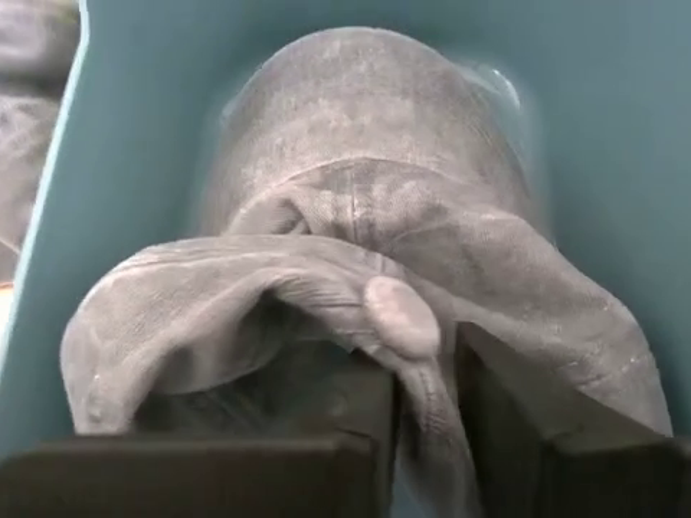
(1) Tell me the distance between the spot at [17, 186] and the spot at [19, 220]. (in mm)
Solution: I get 11 mm.
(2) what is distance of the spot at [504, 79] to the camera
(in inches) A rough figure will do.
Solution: 8 in.
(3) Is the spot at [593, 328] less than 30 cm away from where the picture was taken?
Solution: yes
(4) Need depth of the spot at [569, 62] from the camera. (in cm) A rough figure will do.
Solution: 17 cm from the camera.
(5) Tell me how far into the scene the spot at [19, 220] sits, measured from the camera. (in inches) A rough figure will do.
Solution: That's 6 in.
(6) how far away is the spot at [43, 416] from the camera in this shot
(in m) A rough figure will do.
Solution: It's roughly 0.12 m from the lens.
